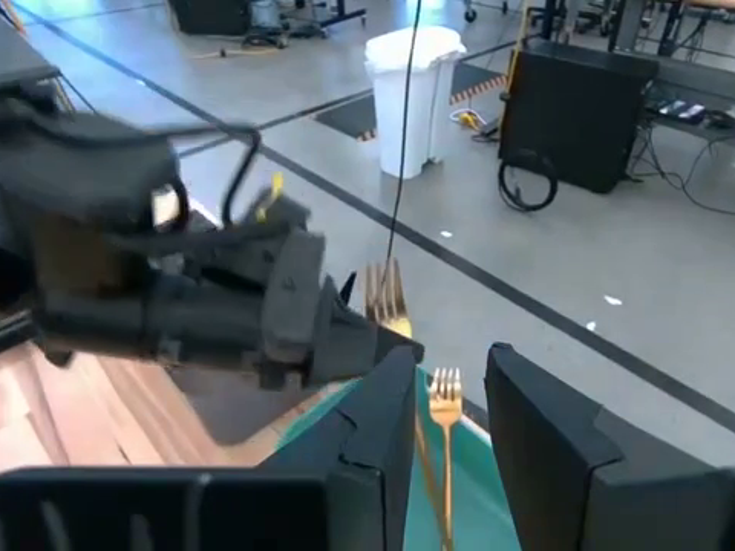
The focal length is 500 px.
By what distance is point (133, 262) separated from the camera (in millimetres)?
237

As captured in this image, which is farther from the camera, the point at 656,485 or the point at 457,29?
the point at 457,29

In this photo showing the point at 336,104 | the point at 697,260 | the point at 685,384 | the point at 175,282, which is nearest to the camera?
the point at 175,282

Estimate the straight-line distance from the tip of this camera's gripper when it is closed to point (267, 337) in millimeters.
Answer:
125

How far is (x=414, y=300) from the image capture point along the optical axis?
1.796 meters

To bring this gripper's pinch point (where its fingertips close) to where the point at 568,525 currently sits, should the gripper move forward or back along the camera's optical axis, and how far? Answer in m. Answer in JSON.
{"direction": "back", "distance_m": 0.042}

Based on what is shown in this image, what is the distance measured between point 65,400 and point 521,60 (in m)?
2.151

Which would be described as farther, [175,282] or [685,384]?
[685,384]

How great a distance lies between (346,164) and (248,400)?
7.342ft

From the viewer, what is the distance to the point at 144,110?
10.633 ft

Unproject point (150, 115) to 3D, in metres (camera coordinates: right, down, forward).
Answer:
(-1.335, -0.992, 3.181)

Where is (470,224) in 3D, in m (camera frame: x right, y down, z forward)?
(0.457, -0.225, 2.153)

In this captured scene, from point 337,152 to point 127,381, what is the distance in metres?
2.343

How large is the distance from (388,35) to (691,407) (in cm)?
190.1

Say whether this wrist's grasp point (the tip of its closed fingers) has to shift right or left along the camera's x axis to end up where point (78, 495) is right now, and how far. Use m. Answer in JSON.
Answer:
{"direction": "left", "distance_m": 0.040}

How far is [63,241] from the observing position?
214 millimetres

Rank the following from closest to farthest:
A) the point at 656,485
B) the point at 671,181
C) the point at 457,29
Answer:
the point at 656,485 < the point at 671,181 < the point at 457,29

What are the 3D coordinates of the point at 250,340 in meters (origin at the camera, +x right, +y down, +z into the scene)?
(-0.058, 0.032, 0.252)

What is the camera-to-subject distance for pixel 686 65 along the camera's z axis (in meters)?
2.010

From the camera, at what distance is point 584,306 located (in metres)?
1.731

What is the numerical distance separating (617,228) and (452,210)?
0.727 meters

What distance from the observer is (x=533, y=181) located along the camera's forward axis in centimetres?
233.8

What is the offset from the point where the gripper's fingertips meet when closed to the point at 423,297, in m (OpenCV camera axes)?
(0.188, 0.062, 1.699)

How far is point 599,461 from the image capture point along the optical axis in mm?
58

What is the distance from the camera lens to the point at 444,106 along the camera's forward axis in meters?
2.410

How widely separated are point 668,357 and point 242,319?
1677mm

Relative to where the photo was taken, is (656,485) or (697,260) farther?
(697,260)
